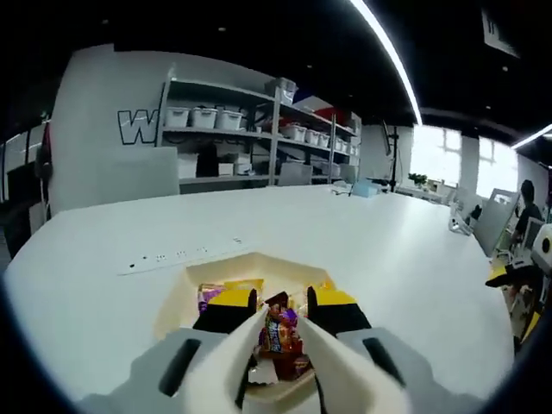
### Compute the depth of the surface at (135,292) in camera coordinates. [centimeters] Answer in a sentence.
Seen from the camera, the surface at (135,292) lies at a depth of 17.3 cm.

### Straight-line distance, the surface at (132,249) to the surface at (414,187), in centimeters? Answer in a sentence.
The direct distance between the surface at (132,249) and the surface at (414,187) works out to 353.8 cm.

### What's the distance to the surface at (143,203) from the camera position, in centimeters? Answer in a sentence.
The camera sees the surface at (143,203) at a depth of 60.4 cm.

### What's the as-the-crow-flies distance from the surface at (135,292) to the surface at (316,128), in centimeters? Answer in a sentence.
Between the surface at (135,292) and the surface at (316,128), the distance is 394.6 cm.

